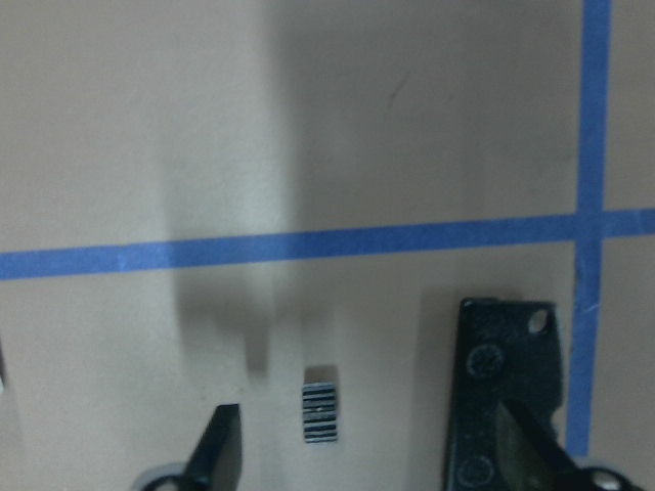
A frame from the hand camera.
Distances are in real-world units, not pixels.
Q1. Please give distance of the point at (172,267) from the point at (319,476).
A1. I get 10.1 cm.

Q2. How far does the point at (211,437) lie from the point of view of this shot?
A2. It's roughly 12.6 cm from the lens.

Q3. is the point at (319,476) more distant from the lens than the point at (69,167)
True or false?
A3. True

